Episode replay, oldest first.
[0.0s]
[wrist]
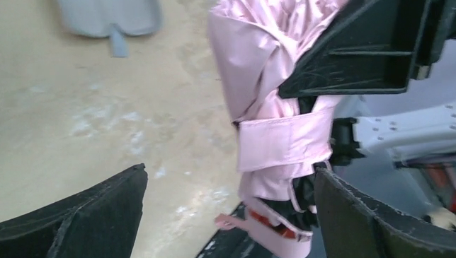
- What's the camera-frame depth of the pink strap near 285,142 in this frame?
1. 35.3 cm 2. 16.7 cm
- 2
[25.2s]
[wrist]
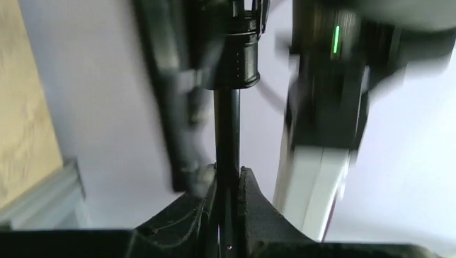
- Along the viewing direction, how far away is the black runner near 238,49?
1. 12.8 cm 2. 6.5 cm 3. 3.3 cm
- 1
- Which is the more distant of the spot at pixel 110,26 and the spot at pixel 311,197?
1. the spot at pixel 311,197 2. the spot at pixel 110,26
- 2
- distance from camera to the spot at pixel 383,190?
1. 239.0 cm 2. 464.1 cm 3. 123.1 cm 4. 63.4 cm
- 4
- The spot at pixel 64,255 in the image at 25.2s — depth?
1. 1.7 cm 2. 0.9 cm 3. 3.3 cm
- 3
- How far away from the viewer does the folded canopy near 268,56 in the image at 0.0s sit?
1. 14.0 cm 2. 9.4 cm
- 1
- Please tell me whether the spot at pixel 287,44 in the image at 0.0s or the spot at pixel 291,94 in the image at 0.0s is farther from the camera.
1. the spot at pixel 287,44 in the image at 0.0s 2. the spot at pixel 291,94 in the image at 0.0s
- 2
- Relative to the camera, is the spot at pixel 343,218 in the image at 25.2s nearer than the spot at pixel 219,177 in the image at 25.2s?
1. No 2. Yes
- 1
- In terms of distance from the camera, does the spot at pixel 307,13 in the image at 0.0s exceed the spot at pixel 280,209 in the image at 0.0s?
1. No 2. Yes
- 1
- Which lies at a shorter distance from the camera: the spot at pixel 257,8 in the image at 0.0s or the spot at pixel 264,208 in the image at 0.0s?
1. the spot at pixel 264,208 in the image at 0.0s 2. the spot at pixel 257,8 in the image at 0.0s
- 2
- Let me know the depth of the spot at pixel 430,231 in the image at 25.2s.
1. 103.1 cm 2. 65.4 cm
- 2
